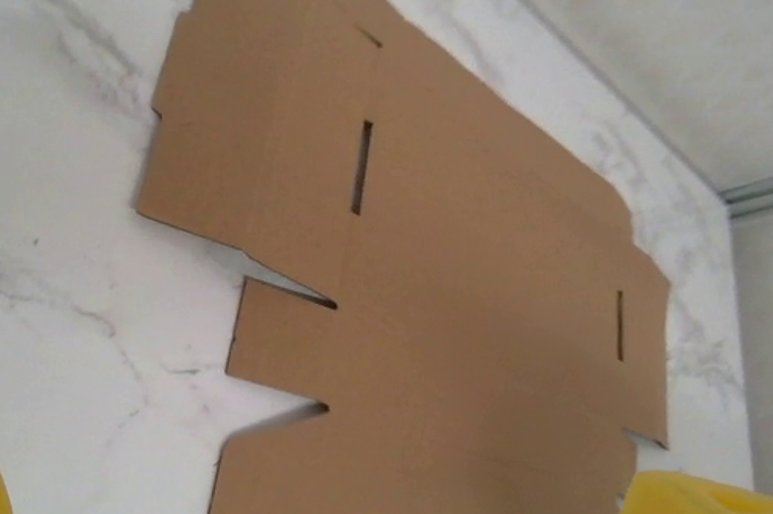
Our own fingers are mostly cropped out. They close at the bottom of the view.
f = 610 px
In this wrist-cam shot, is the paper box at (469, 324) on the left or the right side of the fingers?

The answer is right.

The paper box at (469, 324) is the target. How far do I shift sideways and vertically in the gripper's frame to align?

Move the gripper 3.6in right and 4.7in down.

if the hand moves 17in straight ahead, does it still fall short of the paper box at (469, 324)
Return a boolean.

false

